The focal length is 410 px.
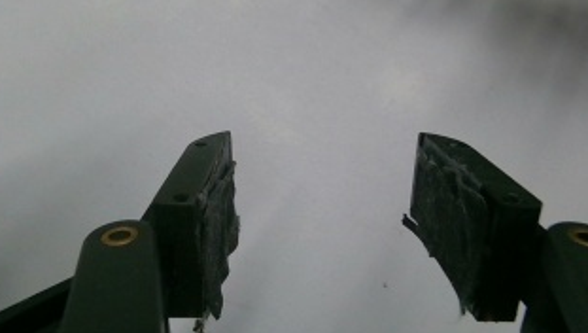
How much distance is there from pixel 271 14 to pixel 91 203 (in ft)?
0.463

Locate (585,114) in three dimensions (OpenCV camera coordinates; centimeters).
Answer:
(18.5, -3.3, 26.4)

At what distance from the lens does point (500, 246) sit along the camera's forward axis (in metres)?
0.077

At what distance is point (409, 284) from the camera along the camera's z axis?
0.588 feet

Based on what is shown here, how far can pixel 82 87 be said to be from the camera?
180mm

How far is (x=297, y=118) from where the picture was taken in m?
0.204

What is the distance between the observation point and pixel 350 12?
0.821ft

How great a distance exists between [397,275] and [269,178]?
7.0 cm

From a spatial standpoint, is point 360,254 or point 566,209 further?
point 566,209

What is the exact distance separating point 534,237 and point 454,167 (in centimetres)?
2.1

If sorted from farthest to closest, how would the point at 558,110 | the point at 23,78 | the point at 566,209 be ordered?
the point at 558,110
the point at 566,209
the point at 23,78

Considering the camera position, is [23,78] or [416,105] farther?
[416,105]

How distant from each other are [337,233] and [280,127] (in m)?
0.057

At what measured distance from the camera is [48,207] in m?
0.154

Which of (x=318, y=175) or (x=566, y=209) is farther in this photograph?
(x=566, y=209)

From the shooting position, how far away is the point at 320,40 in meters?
0.232

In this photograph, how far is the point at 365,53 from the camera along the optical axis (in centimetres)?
23.7

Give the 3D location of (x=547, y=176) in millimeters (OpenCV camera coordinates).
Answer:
(140, 6, 230)

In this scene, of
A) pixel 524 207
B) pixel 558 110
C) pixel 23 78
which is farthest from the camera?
pixel 558 110

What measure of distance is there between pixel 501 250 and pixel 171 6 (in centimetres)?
20.0

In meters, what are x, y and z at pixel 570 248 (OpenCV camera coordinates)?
(0.045, 0.014, 0.068)

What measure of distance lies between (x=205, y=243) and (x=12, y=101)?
14.2 cm

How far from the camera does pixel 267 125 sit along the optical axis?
0.197 m
